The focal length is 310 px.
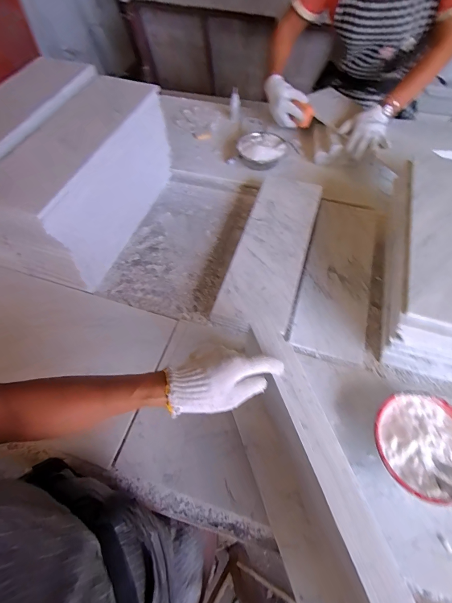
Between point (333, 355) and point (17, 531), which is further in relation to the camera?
point (333, 355)

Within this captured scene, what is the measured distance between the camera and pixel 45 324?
2.208ft

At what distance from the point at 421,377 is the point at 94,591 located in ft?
2.096

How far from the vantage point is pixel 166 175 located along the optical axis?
93.7 centimetres

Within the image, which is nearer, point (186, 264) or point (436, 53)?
point (186, 264)

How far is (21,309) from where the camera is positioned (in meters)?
0.684

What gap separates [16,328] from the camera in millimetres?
665

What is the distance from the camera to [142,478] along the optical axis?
532mm

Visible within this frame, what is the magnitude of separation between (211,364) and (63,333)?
17.07 inches

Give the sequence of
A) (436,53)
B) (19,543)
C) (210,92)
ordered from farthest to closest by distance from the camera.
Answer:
(210,92), (436,53), (19,543)

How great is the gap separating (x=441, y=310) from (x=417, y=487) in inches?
11.16

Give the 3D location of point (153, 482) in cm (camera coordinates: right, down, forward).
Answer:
(-12.4, 30.9, 52.9)

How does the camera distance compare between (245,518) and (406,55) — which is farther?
(406,55)

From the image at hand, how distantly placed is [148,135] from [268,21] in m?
1.522

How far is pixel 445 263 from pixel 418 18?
0.767 m

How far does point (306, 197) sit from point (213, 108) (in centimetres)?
61.0

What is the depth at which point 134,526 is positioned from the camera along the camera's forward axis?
0.409 meters

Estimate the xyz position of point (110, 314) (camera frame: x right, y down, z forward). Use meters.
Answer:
(-0.256, 0.029, 0.686)

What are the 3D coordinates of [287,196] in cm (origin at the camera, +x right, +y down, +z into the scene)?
(16.2, -27.6, 81.9)

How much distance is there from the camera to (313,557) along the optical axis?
44.3 cm

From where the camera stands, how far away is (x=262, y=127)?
1.121m

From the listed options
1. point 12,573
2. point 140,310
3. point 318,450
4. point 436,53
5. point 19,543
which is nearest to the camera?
point 12,573

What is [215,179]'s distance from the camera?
0.975 metres
